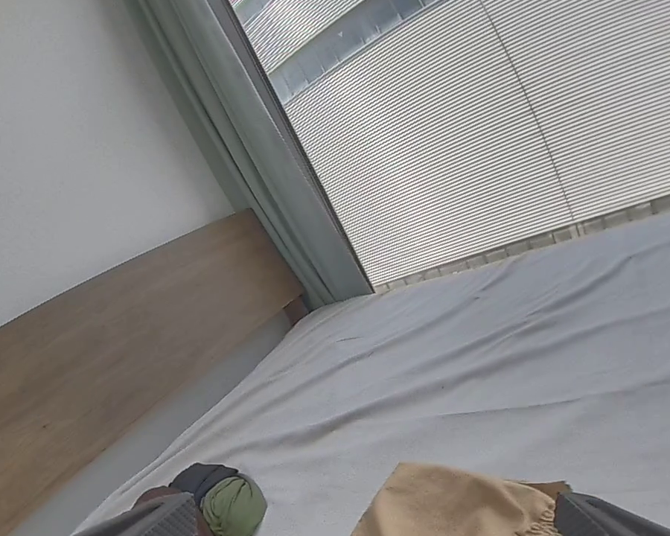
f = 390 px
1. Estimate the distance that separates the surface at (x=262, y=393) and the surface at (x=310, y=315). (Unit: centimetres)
52.4
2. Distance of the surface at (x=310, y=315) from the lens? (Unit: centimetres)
145.4
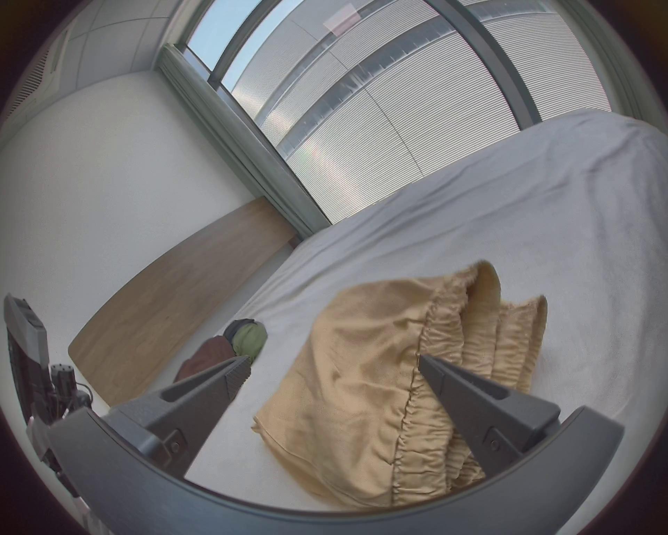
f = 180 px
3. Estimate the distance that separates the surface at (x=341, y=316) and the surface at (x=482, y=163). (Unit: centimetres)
67.0
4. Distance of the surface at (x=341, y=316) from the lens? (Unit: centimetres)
22.3
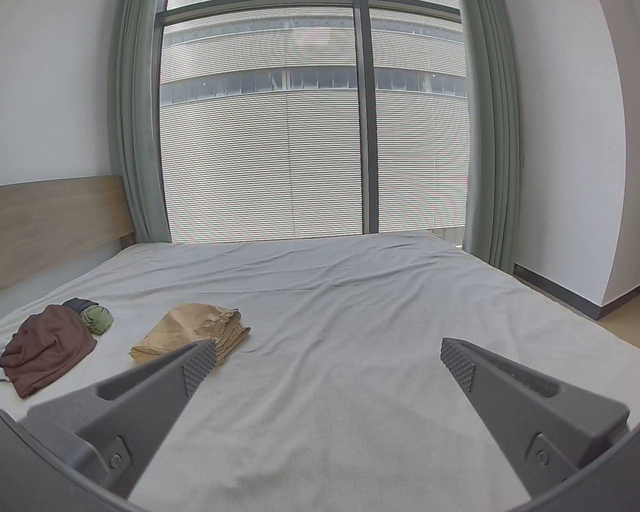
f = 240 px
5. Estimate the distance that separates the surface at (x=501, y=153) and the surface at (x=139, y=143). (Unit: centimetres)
234.4
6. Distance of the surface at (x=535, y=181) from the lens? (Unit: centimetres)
120.8
